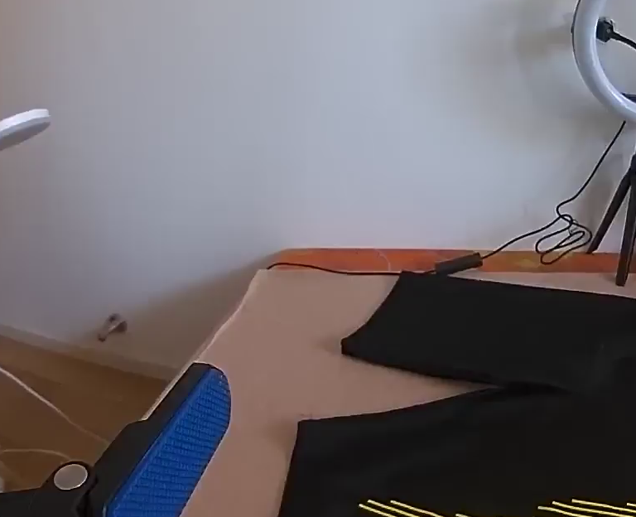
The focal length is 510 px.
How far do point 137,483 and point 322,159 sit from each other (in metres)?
0.756

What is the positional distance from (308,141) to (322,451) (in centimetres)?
51.7

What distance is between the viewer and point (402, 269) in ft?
2.492

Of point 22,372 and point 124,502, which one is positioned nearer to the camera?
point 124,502

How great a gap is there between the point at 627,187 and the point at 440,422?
463 mm

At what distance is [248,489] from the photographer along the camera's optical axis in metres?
0.408

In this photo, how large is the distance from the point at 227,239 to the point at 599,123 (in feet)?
2.182

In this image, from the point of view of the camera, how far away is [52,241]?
1122 mm

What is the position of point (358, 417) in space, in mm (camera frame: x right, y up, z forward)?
(33, -146, 454)

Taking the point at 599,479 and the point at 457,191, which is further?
the point at 457,191

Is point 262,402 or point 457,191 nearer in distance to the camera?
point 262,402

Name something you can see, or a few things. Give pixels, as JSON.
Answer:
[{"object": "clip lamp", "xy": [13, 133]}]

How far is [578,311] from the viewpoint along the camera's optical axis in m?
0.564

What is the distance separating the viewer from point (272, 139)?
82.4 centimetres

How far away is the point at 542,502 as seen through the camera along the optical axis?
33.6 centimetres

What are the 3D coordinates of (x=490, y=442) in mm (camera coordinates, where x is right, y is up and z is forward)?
(140, -161, 400)

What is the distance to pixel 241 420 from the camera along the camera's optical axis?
49.3cm

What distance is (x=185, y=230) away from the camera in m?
0.961
